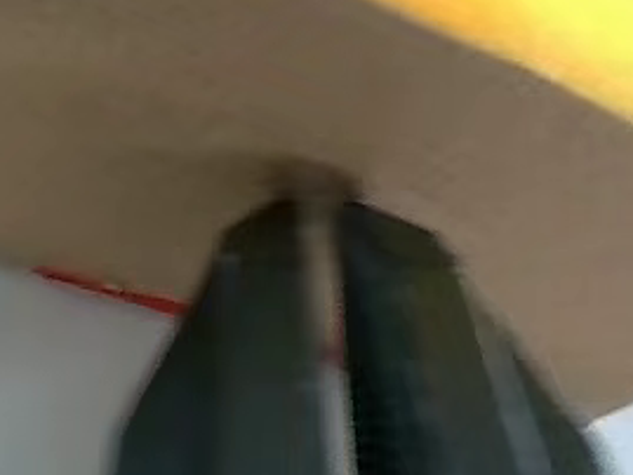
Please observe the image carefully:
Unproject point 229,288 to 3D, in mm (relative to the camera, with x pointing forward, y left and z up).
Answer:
(74, 7, -4)

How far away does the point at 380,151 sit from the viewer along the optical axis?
0.09m

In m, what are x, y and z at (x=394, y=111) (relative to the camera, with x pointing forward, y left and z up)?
(0.086, -0.007, 0.012)

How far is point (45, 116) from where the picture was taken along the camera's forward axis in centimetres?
8.6

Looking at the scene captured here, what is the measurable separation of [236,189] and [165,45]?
2.2 centimetres

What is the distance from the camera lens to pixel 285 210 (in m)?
0.09

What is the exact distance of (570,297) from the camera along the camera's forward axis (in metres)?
0.11

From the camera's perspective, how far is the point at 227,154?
0.09m

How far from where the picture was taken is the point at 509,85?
0.09 m

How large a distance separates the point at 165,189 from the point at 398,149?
0.03m

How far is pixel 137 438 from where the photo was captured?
0.07 m

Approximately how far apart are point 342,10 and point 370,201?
1.00 inches

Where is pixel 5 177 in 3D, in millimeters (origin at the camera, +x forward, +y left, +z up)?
(98, 33, 6)

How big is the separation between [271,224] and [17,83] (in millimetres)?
26

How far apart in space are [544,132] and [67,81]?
4.5 centimetres

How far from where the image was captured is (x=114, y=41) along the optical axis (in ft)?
0.25

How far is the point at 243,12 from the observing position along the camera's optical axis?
75mm
